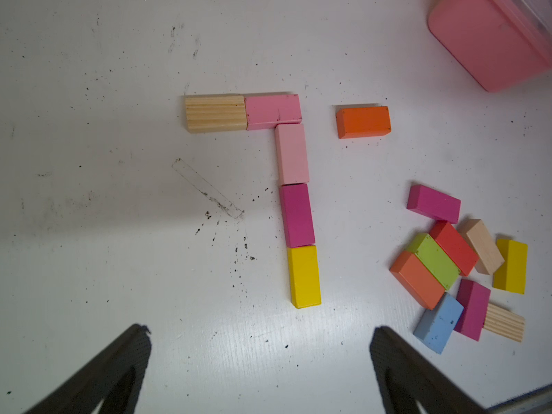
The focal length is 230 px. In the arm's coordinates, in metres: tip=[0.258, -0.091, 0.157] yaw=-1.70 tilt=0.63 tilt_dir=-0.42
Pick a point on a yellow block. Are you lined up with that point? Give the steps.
Yellow block: pixel (303, 256)
Going straight down, the gripper lands at: (231, 278)
Error right in the image ≈ 0.072 m
Error up in the image ≈ 0.020 m
Image right, in the arm's axes = (cos(yaw), sin(yaw)) = (cos(-1.70), sin(-1.70)) = (-0.129, -0.992)
Image up, in the arm's axes = (-sin(yaw), cos(yaw)) = (0.992, -0.129)
Move = error right × image right + error up × image up = 0.072 × (-0.129, -0.992) + 0.020 × (0.992, -0.129) = (0.011, -0.074) m
Goal = tip + move = (0.258, -0.091) + (0.011, -0.074) = (0.269, -0.165) m
Length of the move = √(0.011² + (-0.074)²) = 0.075 m
Lined up (within 0.02 m)? 0.075 ≥ 0.02, so no
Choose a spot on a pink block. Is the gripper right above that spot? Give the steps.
Pink block: pixel (270, 109)
Going straight down, the gripper lands at: (231, 278)
Error right in the image ≈ 0.036 m
Error up in the image ≈ 0.165 m
Image right, in the arm's axes = (cos(yaw), sin(yaw)) = (cos(-1.70), sin(-1.70)) = (-0.129, -0.992)
Image up, in the arm's axes = (-sin(yaw), cos(yaw)) = (0.992, -0.129)
Move = error right × image right + error up × image up = 0.036 × (-0.129, -0.992) + 0.165 × (0.992, -0.129) = (0.159, -0.057) m
Goal = tip + move = (0.258, -0.091) + (0.159, -0.057) = (0.417, -0.148) m
Length of the move = √(0.159² + (-0.057)²) = 0.169 m
Lined up (within 0.02 m)? 0.169 ≥ 0.02, so no
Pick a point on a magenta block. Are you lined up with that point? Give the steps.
Magenta block: pixel (432, 203)
Going straight down, the gripper lands at: (231, 278)
Error right in the image ≈ 0.232 m
Error up in the image ≈ 0.077 m
Image right, in the arm's axes = (cos(yaw), sin(yaw)) = (cos(-1.70), sin(-1.70)) = (-0.129, -0.992)
Image up, in the arm's axes = (-sin(yaw), cos(yaw)) = (0.992, -0.129)
Move = error right × image right + error up × image up = 0.232 × (-0.129, -0.992) + 0.077 × (0.992, -0.129) = (0.046, -0.240) m
Goal = tip + move = (0.258, -0.091) + (0.046, -0.240) = (0.304, -0.331) m
Length of the move = √(0.046² + (-0.240)²) = 0.244 m
Lined up (within 0.02 m)? 0.244 ≥ 0.02, so no
